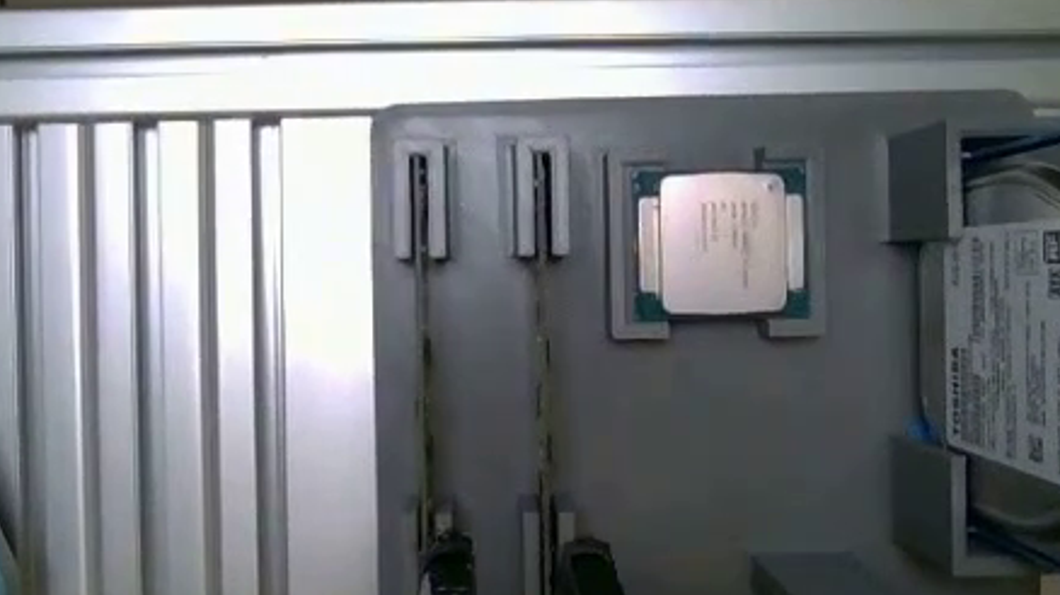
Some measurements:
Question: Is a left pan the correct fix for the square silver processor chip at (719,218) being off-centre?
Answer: no

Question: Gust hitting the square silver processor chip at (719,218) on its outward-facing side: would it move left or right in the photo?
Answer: left

